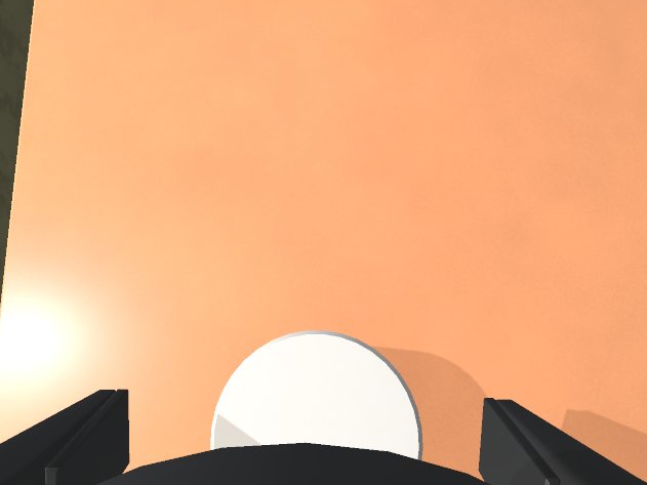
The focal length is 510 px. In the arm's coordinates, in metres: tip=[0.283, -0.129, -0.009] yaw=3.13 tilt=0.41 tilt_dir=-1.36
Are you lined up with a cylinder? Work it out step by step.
Cylinder: pixel (318, 398)
Spot straight below the gripper: (308, 427)
Offset right in the image ≈ 0.002 m
Offset up in the image ≈ 0.007 m
Image right, in the arm's axes = (cos(yaw), sin(yaw)) = (cos(3.13), sin(3.13)) = (-1.000, 0.012)
Image up, in the arm's axes = (-sin(yaw), cos(yaw)) = (-0.012, -1.000)
Move = offset right * image right + offset up * image up = 0.002 * (-1.000, 0.012) + 0.007 * (-0.012, -1.000) = (-0.002, -0.007) m
New position = tip + move = (0.283, -0.129) + (-0.002, -0.007) = (0.281, -0.136) m
Distance to move = sqrt((-0.002)^2 + (-0.007)^2) = 0.007 m
Lined up (within 0.02 m)? 0.007 < 0.02, so yes
